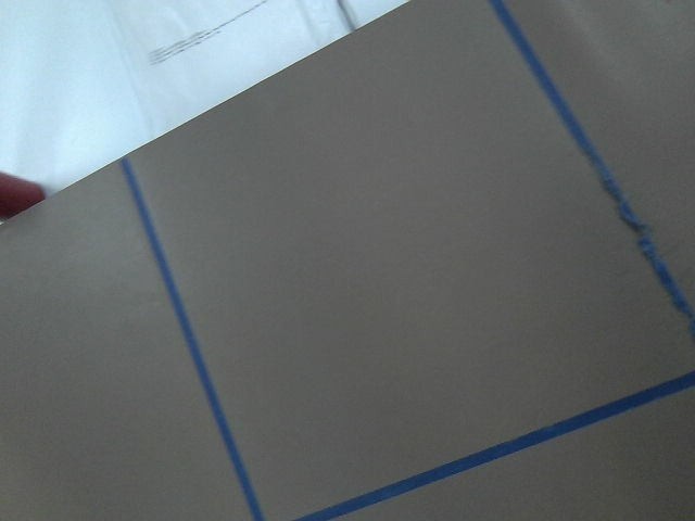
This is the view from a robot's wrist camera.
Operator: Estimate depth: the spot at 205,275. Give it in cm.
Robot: 49.3
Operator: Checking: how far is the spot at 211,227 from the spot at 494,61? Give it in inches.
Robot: 12.1
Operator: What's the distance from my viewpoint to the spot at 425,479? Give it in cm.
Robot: 42.6
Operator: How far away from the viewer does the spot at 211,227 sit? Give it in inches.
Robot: 19.6
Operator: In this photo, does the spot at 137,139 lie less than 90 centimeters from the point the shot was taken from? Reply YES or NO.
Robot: YES.
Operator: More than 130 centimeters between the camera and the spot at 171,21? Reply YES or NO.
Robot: NO.
